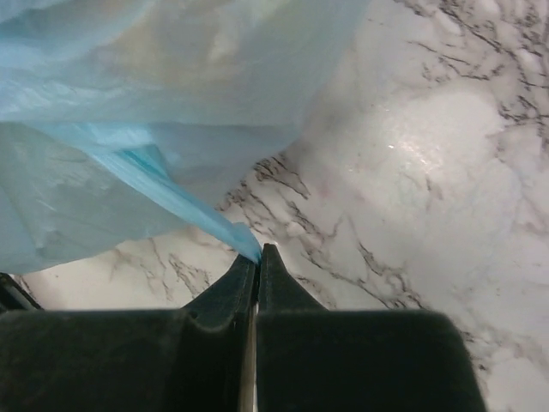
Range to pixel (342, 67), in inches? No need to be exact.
7
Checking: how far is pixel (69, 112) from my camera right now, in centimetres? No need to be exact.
12
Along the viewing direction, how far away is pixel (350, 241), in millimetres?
193
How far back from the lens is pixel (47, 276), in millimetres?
249
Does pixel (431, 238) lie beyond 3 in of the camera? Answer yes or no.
Yes
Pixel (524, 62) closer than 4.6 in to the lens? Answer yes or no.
No
